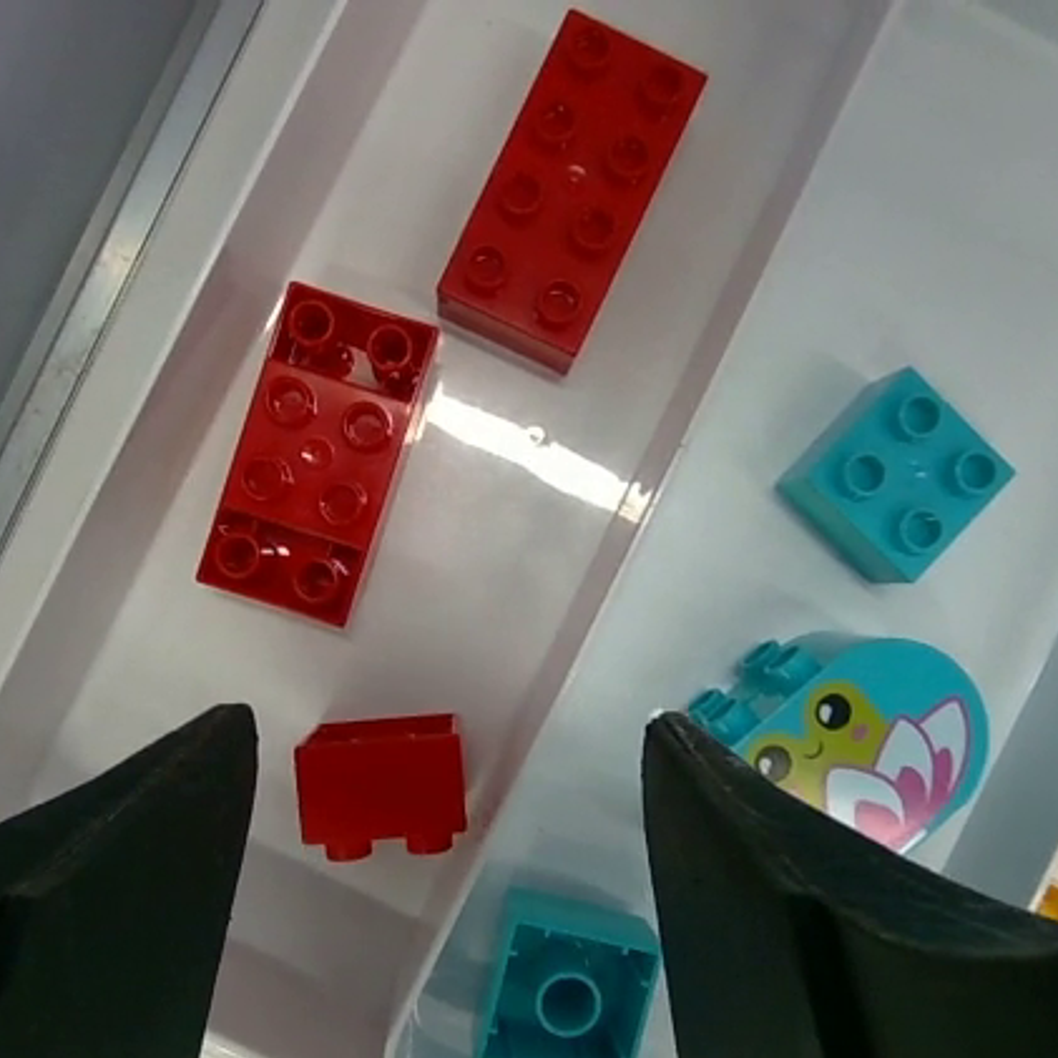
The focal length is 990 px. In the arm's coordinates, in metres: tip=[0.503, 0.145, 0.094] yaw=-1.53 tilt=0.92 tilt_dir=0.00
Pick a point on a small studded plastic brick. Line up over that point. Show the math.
Small studded plastic brick: pixel (596, 131)
Spot straight below the gripper: (436, 713)
Gap right in the image: about 0.031 m
Gap up in the image: about 0.116 m
Image right, in the arm's axes = (cos(yaw), sin(yaw)) = (cos(-1.53), sin(-1.53)) = (0.041, -0.999)
Image up, in the arm's axes = (-sin(yaw), cos(yaw)) = (0.999, 0.041)
Move = gap right * image right + gap up * image up = 0.031 * (0.041, -0.999) + 0.116 * (0.999, 0.041) = (0.117, -0.026) m
New position = tip + move = (0.503, 0.145) + (0.117, -0.026) = (0.620, 0.119) m
Distance to move = sqrt(0.117^2 + (-0.026)^2) = 0.120 m
Lined up already (within 0.02 m)? 0.120 >= 0.02, so no
